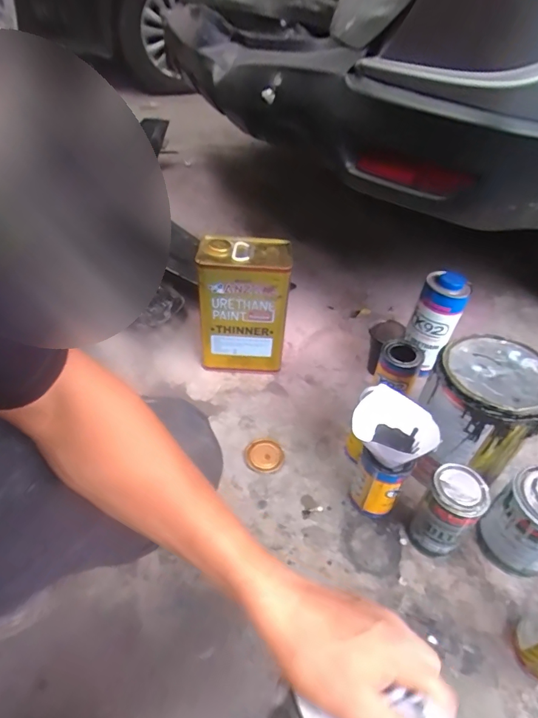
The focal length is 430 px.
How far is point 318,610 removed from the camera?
0.962 feet

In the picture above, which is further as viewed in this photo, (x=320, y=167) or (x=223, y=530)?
(x=320, y=167)

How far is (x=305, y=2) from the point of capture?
89.3cm

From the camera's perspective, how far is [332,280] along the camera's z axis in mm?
1184

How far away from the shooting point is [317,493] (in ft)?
2.262

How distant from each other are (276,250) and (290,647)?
0.630m

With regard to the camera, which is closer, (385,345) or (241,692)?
(241,692)

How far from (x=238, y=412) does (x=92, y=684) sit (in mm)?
437

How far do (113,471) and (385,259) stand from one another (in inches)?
53.09

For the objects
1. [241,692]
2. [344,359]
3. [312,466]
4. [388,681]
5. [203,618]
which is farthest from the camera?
[344,359]

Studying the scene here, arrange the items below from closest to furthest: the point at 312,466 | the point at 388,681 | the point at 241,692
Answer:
the point at 388,681, the point at 241,692, the point at 312,466

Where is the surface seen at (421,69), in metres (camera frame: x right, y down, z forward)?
(0.209, -0.397, 0.590)

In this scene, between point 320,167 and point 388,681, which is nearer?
point 388,681

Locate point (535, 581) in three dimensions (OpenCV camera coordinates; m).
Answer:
(0.376, 0.314, 0.608)

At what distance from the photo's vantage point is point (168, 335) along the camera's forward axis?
951 mm

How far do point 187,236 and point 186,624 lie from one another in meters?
0.837

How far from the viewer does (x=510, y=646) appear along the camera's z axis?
0.541 meters

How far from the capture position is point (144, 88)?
2273mm

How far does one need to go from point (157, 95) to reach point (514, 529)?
8.103 feet

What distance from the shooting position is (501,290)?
42.89 inches

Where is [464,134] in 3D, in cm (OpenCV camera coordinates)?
(25.8, -29.7, 56.9)

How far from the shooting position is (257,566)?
0.306m

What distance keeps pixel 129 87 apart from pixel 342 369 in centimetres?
220.7
